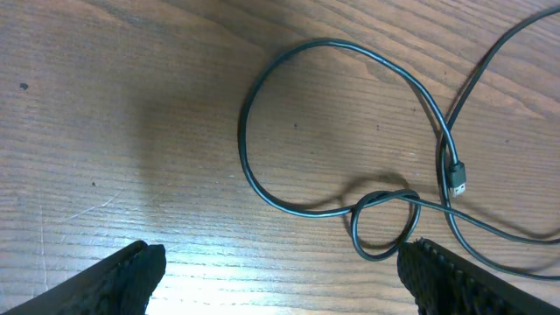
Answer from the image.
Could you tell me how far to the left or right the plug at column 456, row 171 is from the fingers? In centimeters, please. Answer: Right 14.1 centimeters
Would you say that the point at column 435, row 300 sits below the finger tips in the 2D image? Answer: Yes
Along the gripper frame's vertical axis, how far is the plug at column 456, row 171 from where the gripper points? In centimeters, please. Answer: Down 3.8 centimeters
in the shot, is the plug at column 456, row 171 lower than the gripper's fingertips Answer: No
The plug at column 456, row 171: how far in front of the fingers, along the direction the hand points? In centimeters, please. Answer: Roughly 12.9 centimeters
